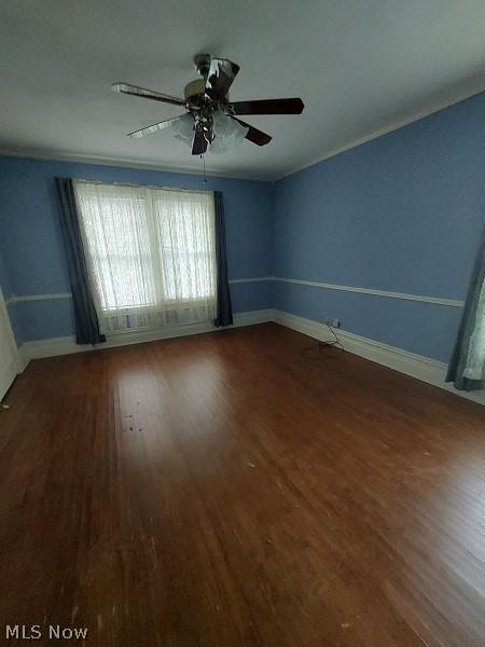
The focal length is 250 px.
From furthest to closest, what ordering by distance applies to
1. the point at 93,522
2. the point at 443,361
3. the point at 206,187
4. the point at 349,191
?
the point at 206,187 → the point at 349,191 → the point at 443,361 → the point at 93,522

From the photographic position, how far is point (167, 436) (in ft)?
6.34

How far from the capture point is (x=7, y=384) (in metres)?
2.62

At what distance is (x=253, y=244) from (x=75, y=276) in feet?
9.04

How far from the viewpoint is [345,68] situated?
5.79 ft

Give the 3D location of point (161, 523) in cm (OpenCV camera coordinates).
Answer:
(-41, 101, 128)

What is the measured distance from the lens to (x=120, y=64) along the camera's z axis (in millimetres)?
1659

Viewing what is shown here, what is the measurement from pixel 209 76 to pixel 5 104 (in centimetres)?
184

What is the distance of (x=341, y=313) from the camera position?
346 centimetres

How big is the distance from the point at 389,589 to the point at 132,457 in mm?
1519

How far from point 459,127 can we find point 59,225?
4273mm

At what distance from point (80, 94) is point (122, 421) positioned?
2581 millimetres

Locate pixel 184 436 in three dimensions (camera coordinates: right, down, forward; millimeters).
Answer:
(-436, 852, 1929)

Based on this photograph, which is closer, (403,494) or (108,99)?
(403,494)

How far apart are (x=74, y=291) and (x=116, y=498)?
2827mm

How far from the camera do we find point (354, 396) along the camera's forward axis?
240 centimetres

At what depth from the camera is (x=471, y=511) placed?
1.31 meters

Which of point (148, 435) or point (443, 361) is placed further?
point (443, 361)

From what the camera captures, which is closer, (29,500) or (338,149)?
(29,500)

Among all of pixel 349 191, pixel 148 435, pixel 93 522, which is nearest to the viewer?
pixel 93 522

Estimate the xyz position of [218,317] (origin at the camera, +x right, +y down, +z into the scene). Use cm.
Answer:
(-41, -10, 433)

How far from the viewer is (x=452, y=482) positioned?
4.84 feet

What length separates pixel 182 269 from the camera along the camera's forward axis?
13.0 ft
